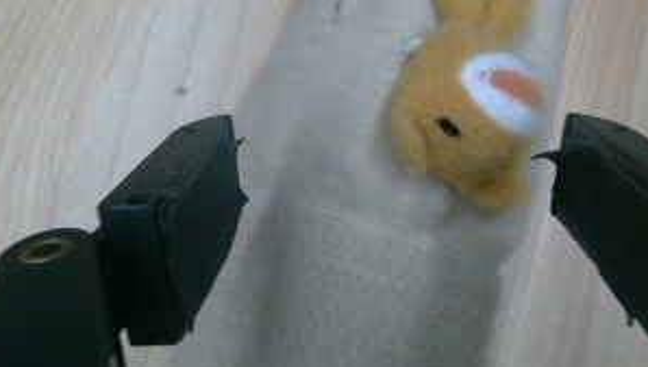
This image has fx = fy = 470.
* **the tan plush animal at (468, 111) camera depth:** 10.2 centimetres
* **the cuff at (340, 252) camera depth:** 11.5 centimetres
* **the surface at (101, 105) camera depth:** 16.3 centimetres
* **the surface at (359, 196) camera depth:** 11.5 centimetres
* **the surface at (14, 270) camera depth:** 6.8 centimetres
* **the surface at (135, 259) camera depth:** 7.4 centimetres
